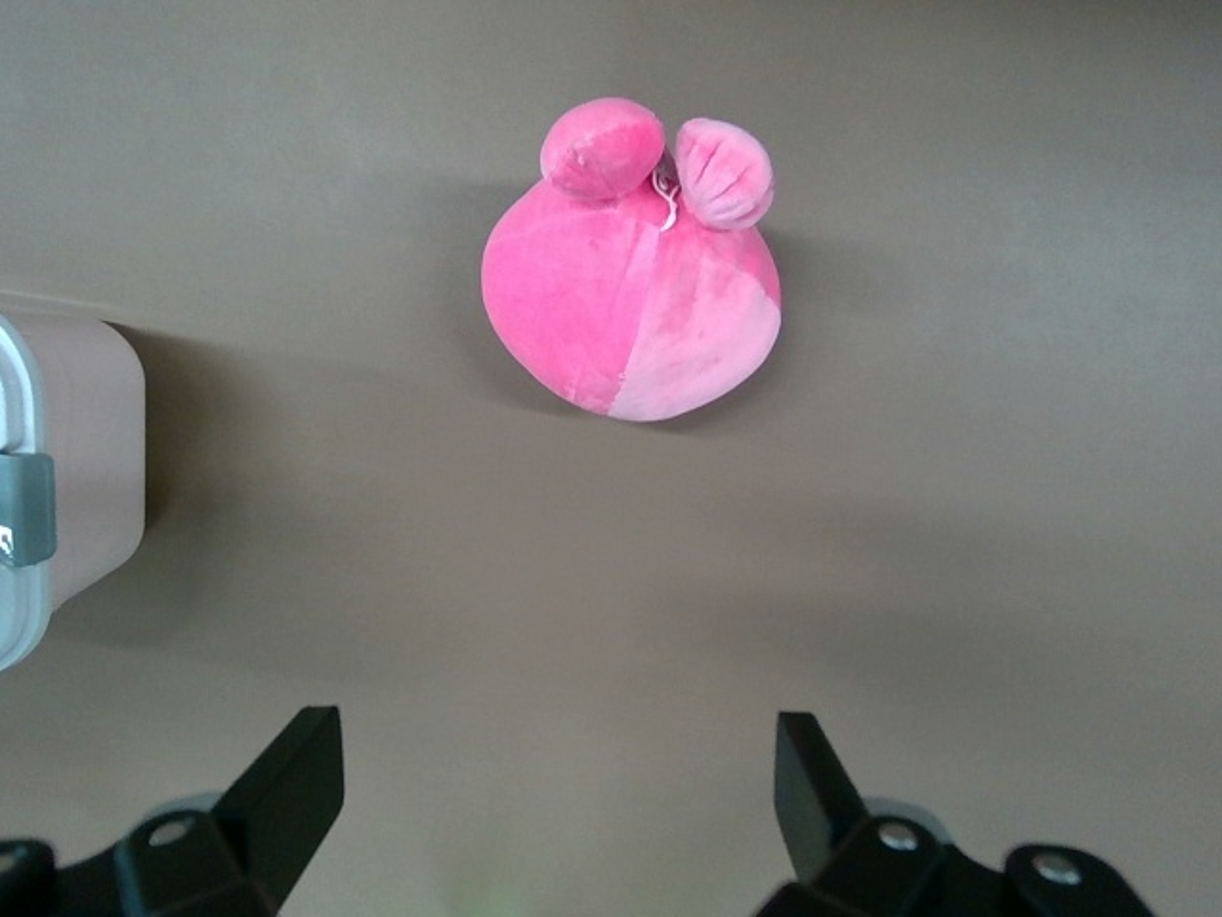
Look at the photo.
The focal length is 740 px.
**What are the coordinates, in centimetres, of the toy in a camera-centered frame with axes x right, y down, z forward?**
(0.9, -9.1, 38.5)

